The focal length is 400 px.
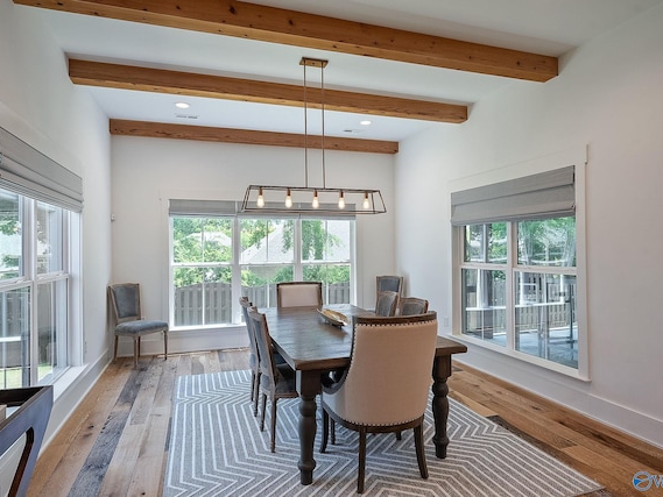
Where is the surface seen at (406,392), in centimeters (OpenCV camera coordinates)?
(41, 79, 220)

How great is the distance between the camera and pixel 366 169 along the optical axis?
19.6 feet

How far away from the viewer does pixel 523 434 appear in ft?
9.36

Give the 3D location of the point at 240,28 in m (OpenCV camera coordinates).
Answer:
(-0.57, -1.39, 2.53)

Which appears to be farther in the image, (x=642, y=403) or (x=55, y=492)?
(x=642, y=403)

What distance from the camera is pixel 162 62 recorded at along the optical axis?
11.1ft

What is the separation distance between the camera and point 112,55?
3.26 m

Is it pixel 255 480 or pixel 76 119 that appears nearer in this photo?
pixel 255 480

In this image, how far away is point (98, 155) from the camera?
14.1 ft

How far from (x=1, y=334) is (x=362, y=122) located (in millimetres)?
4113

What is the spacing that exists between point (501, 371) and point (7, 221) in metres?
4.28

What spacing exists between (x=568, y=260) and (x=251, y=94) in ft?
10.4

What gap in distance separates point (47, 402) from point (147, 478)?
121 centimetres

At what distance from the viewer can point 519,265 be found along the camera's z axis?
12.9ft

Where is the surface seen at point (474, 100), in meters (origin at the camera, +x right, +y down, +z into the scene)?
(1.55, -1.60, 4.35)

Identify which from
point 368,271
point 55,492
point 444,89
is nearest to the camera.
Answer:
point 55,492

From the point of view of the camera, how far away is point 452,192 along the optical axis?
4.71m

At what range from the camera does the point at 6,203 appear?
246 cm

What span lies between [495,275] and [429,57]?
2354mm

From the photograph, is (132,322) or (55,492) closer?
(55,492)

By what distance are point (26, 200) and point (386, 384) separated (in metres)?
2.69

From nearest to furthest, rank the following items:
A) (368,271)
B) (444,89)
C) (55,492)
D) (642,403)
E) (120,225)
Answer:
1. (55,492)
2. (642,403)
3. (444,89)
4. (120,225)
5. (368,271)

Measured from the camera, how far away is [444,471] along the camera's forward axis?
7.85 feet
